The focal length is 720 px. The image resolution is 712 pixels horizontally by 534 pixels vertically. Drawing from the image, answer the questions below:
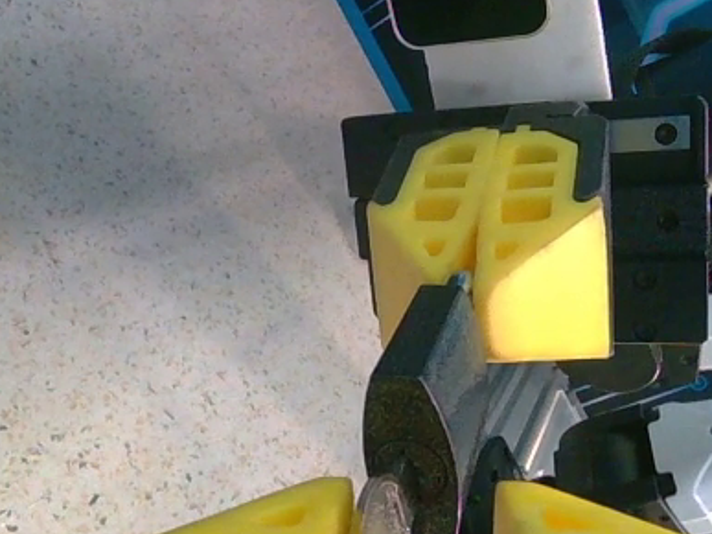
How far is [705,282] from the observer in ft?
0.608

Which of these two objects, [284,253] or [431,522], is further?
[284,253]

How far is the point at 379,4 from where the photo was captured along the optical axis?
29.26 inches

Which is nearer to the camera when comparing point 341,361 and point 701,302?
point 701,302

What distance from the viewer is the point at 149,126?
1.341 feet

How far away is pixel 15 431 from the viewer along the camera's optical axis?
279mm

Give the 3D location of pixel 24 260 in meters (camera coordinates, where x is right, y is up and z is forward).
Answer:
(-0.139, 0.003, 0.313)

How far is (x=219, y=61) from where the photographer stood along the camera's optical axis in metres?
0.490

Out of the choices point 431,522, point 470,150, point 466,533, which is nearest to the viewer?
point 431,522

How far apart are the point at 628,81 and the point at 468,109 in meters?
0.096

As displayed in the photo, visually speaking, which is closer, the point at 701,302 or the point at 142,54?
the point at 701,302

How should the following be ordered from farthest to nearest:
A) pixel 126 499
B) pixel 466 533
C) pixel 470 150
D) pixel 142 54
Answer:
pixel 466 533
pixel 142 54
pixel 126 499
pixel 470 150

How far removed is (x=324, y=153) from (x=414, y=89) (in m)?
0.236

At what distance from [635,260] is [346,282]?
0.320 m

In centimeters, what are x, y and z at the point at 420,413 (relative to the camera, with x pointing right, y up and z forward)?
(0.9, -2.0, 9.6)

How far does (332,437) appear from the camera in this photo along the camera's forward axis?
0.421 m

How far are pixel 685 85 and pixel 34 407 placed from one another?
0.275 metres

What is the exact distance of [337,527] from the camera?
77 millimetres

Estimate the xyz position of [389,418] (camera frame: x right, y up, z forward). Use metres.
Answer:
(0.005, -0.021, 0.098)

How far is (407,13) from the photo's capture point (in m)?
0.188

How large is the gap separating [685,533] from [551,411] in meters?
0.310

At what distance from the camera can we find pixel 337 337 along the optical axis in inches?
18.40

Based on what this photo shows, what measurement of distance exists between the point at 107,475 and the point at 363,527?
0.792ft
